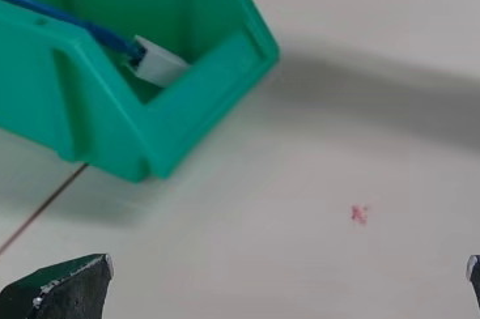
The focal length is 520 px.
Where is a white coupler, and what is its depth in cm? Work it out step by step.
Position in the image: (156, 58)
Edges: (146, 82), (163, 49)
Size in pixels = sqrt((163 - 146)**2 + (82 - 49)**2) = 37 px
True size ~ 2.0 cm
Depth = focal length * true size / size in pixels = 520 * 2.0 / 37 = 28.1 cm
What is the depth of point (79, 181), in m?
0.249
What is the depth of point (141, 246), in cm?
22.7
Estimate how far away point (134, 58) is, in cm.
27.6
